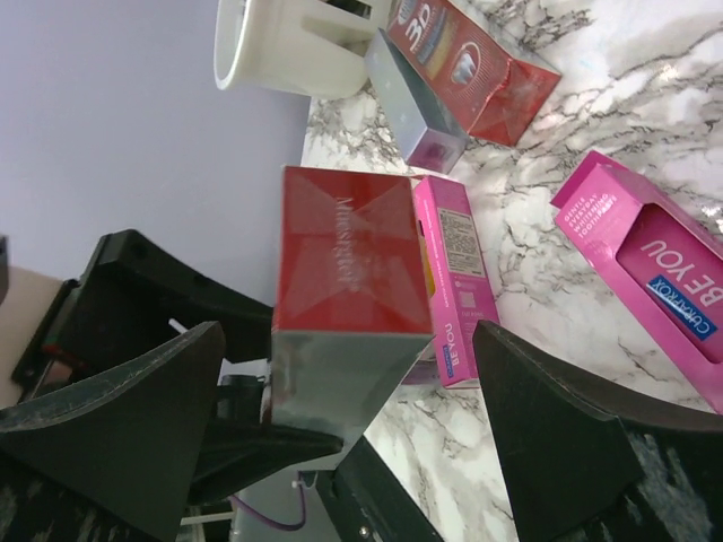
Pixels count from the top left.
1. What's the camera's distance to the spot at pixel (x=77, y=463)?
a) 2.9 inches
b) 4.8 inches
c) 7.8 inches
a
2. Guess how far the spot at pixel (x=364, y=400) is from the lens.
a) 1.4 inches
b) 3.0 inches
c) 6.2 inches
c
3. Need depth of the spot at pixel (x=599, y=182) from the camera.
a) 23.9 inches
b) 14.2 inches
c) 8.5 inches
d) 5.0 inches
c
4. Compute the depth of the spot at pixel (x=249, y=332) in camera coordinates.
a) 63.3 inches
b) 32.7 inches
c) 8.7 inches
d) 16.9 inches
c
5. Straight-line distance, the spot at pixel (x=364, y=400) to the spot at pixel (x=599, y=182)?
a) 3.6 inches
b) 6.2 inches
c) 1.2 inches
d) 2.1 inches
b
